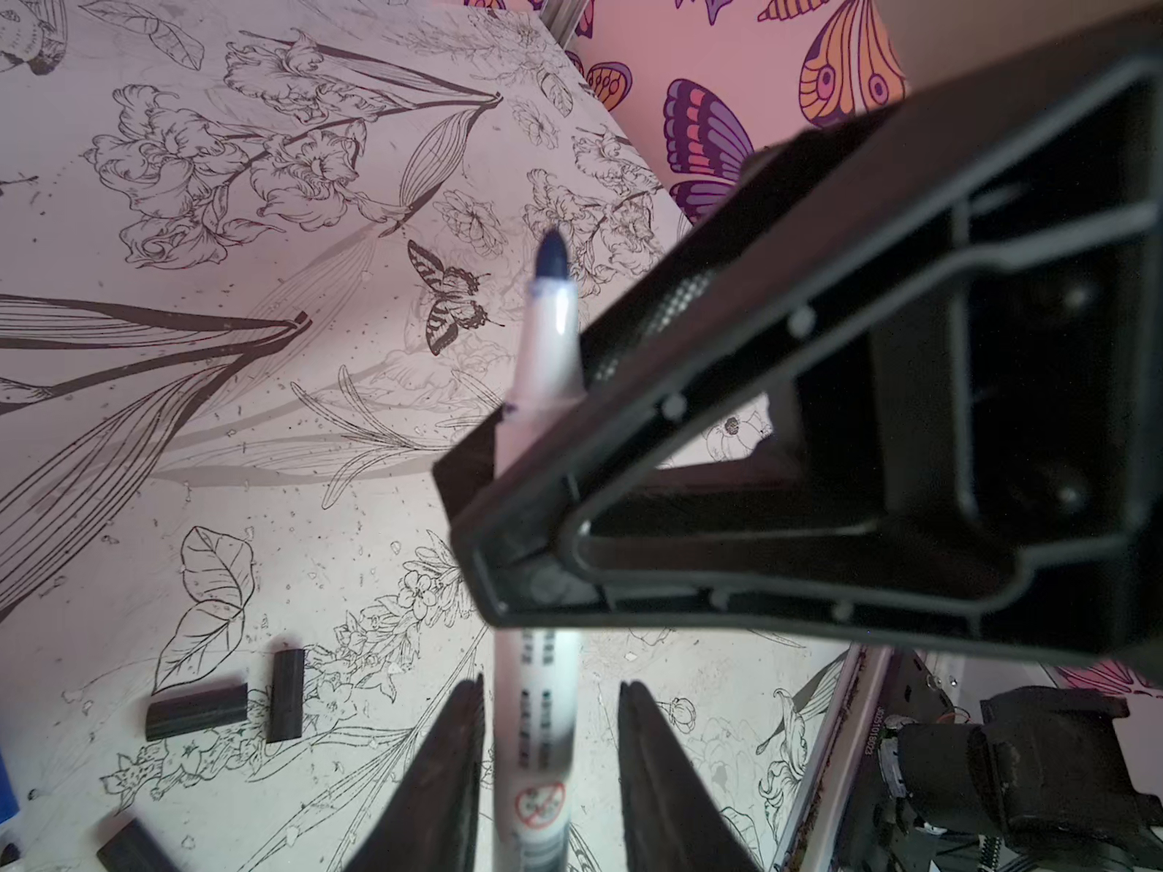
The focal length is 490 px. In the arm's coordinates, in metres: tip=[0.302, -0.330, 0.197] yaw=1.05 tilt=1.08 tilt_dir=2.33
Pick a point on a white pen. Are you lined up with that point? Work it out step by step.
White pen: at (536, 656)
Going straight down, the gripper lands at: (546, 713)
Gap right in the image ≈ -0.013 m
Gap up in the image ≈ 0.006 m
Image right, in the arm's axes = (cos(yaw), sin(yaw)) = (cos(1.05), sin(1.05)) = (0.498, 0.867)
Image up, in the arm's axes = (-sin(yaw), cos(yaw)) = (-0.867, 0.498)
Move = gap right × image right + gap up × image up = -0.013 × (0.498, 0.867) + 0.006 × (-0.867, 0.498) = (-0.012, -0.008) m
Goal = tip + move = (0.302, -0.330) + (-0.012, -0.008) = (0.290, -0.338) m
Length of the move = √((-0.012)² + (-0.008)²) = 0.014 m
Lined up (within 0.02 m)? 0.014 < 0.02, so yes
